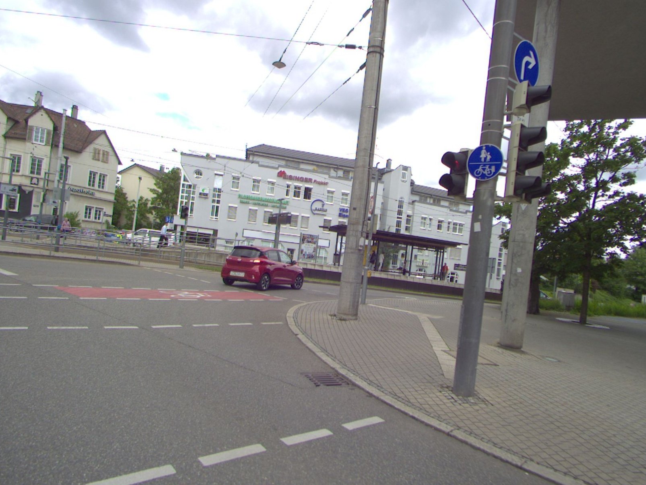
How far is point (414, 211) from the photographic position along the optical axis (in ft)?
171

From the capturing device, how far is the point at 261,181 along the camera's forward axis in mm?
45018

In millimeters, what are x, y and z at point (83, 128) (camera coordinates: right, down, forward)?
(-28420, -12932, 47670)

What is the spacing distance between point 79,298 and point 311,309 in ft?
16.9

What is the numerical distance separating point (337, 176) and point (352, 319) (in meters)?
40.4

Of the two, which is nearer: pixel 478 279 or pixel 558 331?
pixel 558 331

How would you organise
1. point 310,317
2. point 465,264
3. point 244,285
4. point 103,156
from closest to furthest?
1. point 310,317
2. point 244,285
3. point 103,156
4. point 465,264

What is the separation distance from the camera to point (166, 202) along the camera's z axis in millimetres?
56401

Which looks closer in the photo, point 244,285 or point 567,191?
point 244,285

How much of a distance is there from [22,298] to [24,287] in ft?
4.19

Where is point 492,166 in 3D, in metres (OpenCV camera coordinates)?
(1.98, -0.85, 4.67)

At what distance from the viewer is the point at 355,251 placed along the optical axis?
30.0ft

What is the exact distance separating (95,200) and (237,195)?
17.6 meters

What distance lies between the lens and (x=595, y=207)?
17.3 m

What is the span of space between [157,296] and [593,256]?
692 inches

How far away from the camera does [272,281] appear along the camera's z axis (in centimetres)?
1406

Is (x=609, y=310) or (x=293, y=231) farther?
(x=293, y=231)

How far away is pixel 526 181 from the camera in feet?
14.5

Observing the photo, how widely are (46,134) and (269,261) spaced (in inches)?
1589

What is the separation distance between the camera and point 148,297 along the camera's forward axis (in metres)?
9.29

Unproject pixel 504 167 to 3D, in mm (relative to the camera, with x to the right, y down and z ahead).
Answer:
(2080, -822, 4594)

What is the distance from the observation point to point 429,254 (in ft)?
174

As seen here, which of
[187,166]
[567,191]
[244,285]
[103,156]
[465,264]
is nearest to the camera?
[244,285]
